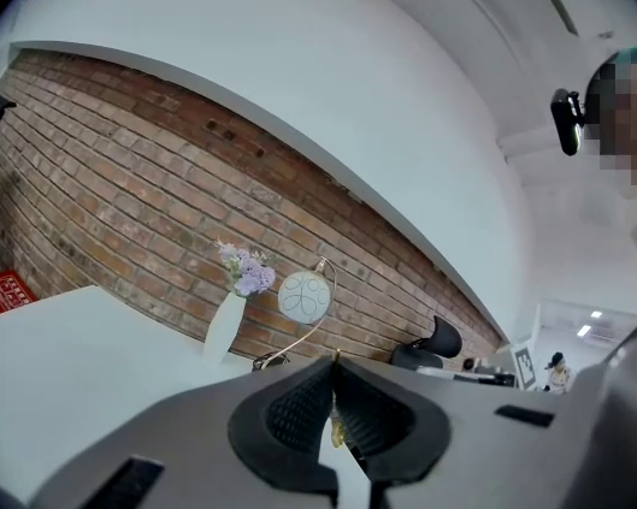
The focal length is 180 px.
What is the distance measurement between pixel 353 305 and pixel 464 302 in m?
0.958

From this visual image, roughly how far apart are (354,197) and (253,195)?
14.58 inches

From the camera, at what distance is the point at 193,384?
321 millimetres

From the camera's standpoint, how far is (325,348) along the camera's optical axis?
660 mm

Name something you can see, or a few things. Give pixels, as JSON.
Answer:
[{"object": "spoon", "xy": [336, 427]}]

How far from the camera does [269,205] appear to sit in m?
0.578

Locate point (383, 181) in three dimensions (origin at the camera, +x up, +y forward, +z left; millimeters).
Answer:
(247, 561, -212)

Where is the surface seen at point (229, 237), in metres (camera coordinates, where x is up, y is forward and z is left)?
(0.054, 0.537, 0.274)

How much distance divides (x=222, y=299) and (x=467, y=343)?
68.38 inches

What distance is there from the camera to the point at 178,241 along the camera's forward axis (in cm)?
48.2

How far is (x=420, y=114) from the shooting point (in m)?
0.630

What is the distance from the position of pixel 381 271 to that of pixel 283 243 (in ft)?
1.385

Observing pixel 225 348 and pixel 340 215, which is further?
pixel 340 215

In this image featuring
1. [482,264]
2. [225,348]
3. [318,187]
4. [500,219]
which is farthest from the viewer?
[500,219]

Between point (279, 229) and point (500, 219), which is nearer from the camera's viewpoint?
point (279, 229)

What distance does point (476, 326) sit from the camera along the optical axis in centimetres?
115.5

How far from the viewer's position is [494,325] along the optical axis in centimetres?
118.8

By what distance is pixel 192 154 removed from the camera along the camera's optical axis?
0.485 meters
